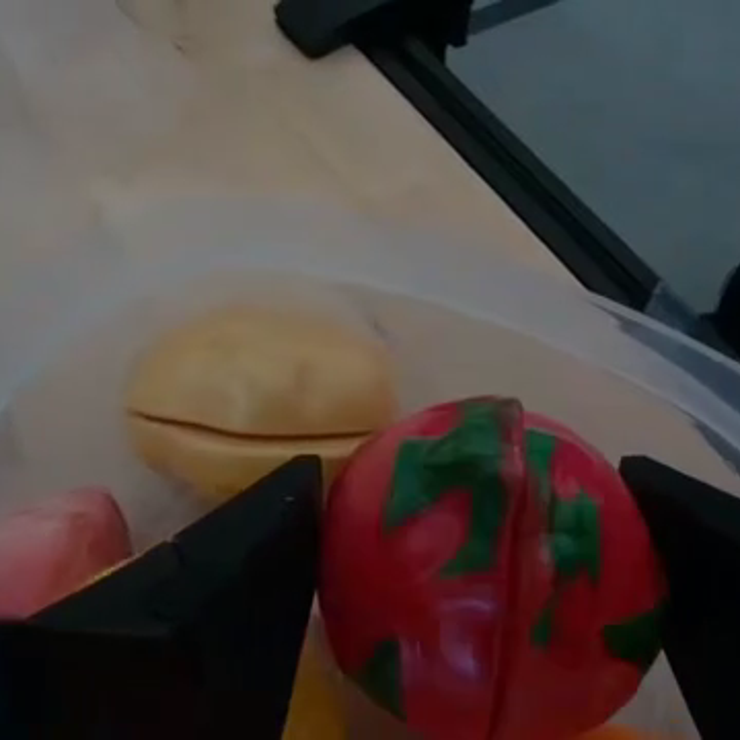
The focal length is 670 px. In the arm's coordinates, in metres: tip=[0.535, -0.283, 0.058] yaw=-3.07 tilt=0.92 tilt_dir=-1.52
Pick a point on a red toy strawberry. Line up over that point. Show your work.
Red toy strawberry: pixel (492, 578)
Spot straight below the gripper: (473, 492)
Error right in the picture ≈ -0.002 m
Error up in the picture ≈ -0.022 m
Picture right, in the arm's axes = (cos(yaw), sin(yaw)) = (cos(-3.07), sin(-3.07)) = (-0.997, -0.072)
Picture up, in the arm's axes = (-sin(yaw), cos(yaw)) = (0.072, -0.997)
Move = error right · picture right + error up · picture up = -0.002 · (-0.997, -0.072) + (-0.022) · (0.072, -0.997) = (0.000, 0.022) m
Target = tip + move = (0.535, -0.283) + (0.000, 0.022) = (0.535, -0.261) m
Length of the move = √(0.000² + 0.022²) = 0.022 m
Lined up to begin with (within 0.02 m)? 0.022 ≥ 0.02, so no
